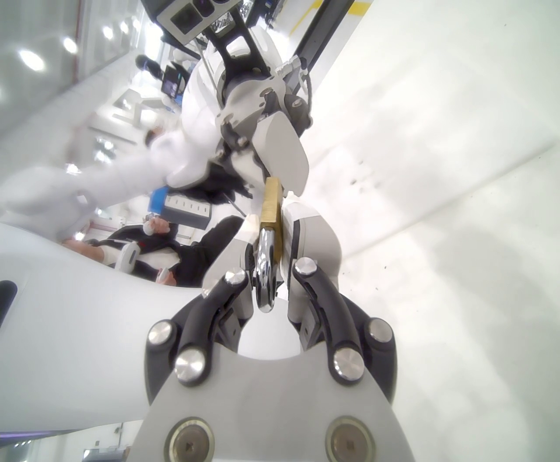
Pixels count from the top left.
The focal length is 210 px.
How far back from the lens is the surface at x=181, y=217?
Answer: 328.0 cm
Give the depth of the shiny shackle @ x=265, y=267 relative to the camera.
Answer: 9.1 cm
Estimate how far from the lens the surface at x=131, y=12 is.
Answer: 375.1 cm
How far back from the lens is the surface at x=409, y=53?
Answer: 30.5 cm
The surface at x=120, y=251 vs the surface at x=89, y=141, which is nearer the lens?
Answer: the surface at x=120, y=251
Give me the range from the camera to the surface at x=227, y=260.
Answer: 9.5 cm
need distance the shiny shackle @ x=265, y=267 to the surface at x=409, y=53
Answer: 41.1 cm
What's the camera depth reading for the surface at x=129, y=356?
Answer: 26.9 cm
